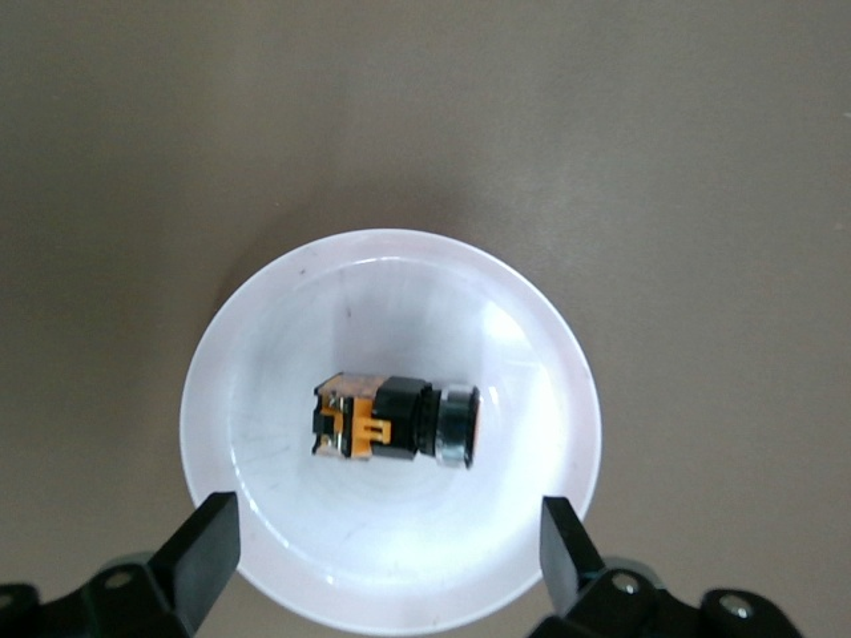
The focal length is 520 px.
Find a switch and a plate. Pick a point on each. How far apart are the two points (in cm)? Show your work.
Switch: pixel (394, 422), depth ≈ 20.4 cm
Plate: pixel (266, 399), depth ≈ 23.9 cm
Difference in the image plane ≈ 6.2 cm
Depth difference = 23.9 - 20.4 = 3.5 cm
Straight-line distance = sqrt(difference in the image plane^2 + depth difference^2) = sqrt(6.2^2 + 3.5^2) = 7.1 cm
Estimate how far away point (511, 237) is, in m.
0.234
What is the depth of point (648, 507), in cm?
24.8
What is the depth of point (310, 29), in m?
0.224
